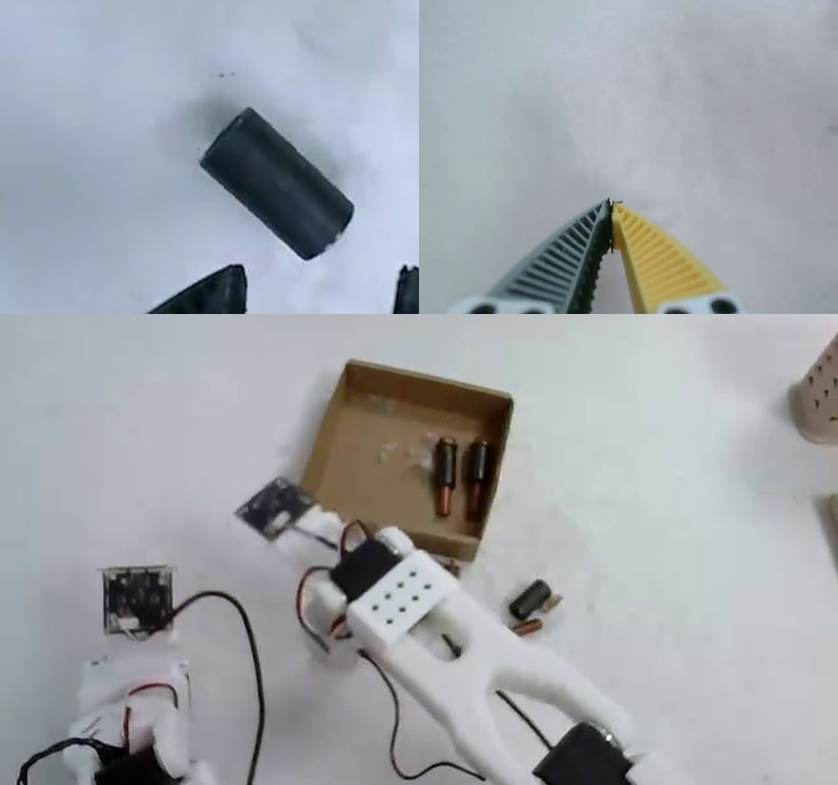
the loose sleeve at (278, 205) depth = 15.8 centimeters.
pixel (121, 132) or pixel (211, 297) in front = Pixel (211, 297).
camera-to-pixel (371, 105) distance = 15.7 centimeters.
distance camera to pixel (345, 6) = 15.2 centimeters.
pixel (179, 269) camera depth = 17.2 centimeters.
